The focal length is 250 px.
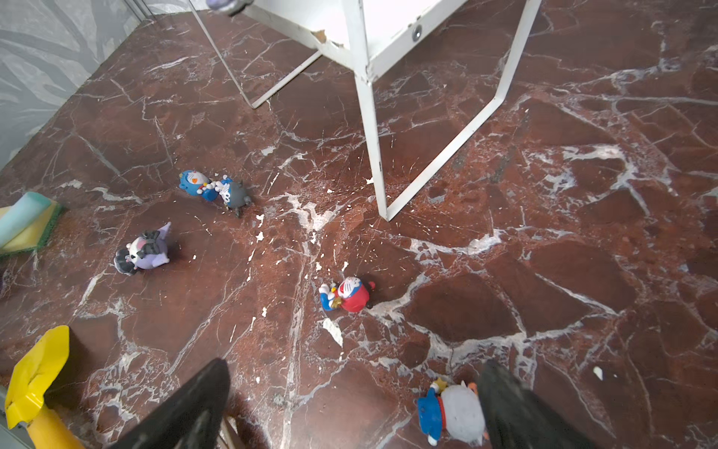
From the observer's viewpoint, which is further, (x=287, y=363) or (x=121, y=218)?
(x=121, y=218)

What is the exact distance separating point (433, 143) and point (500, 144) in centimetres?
7.1

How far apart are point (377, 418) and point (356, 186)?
209mm

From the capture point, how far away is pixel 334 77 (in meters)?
0.392

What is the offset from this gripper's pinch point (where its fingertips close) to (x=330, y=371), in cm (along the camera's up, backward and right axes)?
(-6.8, -12.5, -1.6)

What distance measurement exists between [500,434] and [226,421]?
21.0cm

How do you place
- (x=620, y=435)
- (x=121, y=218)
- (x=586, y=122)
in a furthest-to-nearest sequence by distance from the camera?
(x=121, y=218) > (x=586, y=122) > (x=620, y=435)

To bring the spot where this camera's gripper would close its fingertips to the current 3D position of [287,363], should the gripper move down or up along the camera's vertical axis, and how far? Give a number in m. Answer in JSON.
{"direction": "down", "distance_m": 0.066}

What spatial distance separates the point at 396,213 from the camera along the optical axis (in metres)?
0.270

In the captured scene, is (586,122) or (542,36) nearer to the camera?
(586,122)

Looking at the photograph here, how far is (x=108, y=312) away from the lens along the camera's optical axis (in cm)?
29.3

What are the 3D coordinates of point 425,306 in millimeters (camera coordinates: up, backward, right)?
(-68, -226, 67)

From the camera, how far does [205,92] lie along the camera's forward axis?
1.467ft

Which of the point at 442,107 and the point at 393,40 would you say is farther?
the point at 442,107

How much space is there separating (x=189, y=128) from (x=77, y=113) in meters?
0.316

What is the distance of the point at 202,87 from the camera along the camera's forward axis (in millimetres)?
456

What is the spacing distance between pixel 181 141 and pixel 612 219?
54.3cm

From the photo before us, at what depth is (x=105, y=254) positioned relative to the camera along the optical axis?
33.2cm

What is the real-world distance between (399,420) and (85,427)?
298 mm

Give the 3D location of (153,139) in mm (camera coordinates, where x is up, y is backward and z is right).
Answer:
(135, -418, -324)

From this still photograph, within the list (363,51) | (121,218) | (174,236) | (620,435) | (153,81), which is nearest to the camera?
(363,51)

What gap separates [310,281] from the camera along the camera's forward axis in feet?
0.847

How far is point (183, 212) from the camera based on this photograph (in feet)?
1.099

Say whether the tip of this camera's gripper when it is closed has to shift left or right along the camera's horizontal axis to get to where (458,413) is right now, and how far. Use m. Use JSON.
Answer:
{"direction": "right", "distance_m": 0.074}

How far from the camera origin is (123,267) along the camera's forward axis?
0.286m

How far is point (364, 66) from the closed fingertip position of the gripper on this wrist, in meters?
0.131

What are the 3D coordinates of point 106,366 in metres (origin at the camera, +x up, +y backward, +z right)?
(-0.138, -0.263, -0.254)
